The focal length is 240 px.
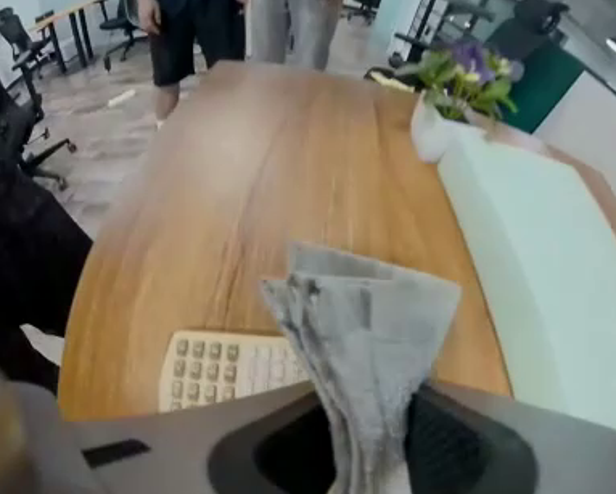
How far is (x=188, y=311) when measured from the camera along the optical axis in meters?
0.175

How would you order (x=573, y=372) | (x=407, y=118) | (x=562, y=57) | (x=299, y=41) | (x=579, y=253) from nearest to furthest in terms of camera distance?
(x=573, y=372)
(x=579, y=253)
(x=407, y=118)
(x=562, y=57)
(x=299, y=41)

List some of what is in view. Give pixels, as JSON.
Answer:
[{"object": "cloth", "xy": [365, 341]}]

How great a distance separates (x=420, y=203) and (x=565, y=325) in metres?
0.183

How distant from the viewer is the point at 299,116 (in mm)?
298

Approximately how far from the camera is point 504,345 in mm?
154

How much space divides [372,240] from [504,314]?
136 millimetres

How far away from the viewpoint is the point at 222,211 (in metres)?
0.219

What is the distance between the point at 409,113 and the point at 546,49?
85.3 centimetres

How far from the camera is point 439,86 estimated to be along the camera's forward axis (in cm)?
20.7

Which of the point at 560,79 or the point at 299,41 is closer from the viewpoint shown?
the point at 560,79

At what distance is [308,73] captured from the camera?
1.208ft

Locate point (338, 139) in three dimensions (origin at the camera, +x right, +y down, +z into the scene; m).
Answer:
(0.032, -0.130, 0.280)

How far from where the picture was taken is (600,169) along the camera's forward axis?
391mm

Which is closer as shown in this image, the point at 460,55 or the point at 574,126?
the point at 460,55

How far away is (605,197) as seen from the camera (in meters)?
0.330

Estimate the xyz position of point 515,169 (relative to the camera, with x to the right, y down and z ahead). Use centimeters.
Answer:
(22.6, -9.2, 20.0)

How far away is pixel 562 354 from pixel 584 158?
900mm
